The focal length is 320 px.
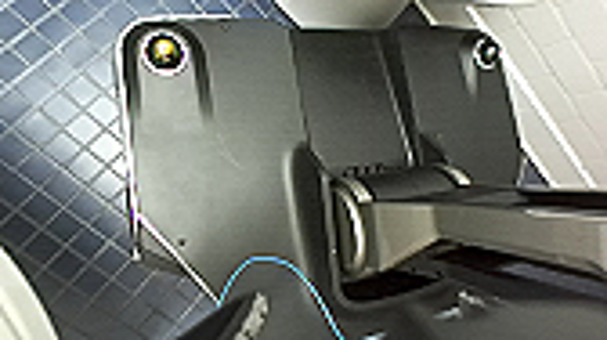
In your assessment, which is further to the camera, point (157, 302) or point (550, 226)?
point (157, 302)

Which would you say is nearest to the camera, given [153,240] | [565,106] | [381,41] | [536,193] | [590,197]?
[590,197]

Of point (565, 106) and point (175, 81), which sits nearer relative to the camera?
point (175, 81)

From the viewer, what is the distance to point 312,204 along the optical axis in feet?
1.352

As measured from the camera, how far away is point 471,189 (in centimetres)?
35.8

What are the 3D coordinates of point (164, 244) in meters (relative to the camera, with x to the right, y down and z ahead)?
(-0.155, 0.075, 0.371)

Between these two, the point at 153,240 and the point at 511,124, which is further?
the point at 511,124

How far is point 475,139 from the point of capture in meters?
0.553

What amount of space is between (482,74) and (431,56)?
110mm

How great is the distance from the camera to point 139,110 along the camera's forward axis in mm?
379

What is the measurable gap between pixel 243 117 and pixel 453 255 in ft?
0.950

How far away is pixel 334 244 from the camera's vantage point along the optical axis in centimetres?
40.3

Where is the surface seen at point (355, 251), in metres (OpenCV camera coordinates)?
(0.065, 0.083, 0.369)

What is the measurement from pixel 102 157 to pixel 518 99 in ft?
3.775

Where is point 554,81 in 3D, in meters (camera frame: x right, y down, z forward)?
(0.752, -0.286, 0.945)

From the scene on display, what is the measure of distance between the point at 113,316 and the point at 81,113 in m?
0.396

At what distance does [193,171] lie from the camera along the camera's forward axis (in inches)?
15.42

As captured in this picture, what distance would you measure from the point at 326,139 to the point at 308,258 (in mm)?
181

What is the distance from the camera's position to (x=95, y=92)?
0.620m

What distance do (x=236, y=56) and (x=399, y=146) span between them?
288 millimetres

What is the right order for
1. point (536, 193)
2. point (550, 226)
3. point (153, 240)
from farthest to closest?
point (153, 240)
point (536, 193)
point (550, 226)

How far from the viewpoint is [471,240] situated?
0.838ft

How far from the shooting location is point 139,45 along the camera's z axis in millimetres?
382
